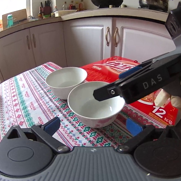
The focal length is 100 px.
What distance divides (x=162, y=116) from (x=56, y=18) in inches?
44.69

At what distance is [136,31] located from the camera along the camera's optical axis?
0.51m

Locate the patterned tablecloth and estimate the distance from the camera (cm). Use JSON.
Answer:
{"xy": [24, 108], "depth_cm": 24.0}

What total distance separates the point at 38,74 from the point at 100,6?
0.80 m

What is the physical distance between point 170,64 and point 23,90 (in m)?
0.39

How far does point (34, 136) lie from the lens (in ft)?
0.27

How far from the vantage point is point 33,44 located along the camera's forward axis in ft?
2.73

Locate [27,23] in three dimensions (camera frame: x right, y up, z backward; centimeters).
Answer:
(-56.3, 60.4, -65.2)

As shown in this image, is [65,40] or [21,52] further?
[65,40]

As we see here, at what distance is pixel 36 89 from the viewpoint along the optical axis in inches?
12.20

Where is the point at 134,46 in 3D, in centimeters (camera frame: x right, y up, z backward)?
(27.7, 28.1, -56.7)

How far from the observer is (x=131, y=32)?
0.54m

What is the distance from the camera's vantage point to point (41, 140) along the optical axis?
7.3cm

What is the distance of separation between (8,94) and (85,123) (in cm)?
31.7

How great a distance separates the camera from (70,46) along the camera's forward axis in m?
1.03

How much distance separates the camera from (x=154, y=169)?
33mm

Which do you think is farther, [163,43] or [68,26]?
[68,26]

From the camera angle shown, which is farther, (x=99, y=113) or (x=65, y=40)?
(x=65, y=40)
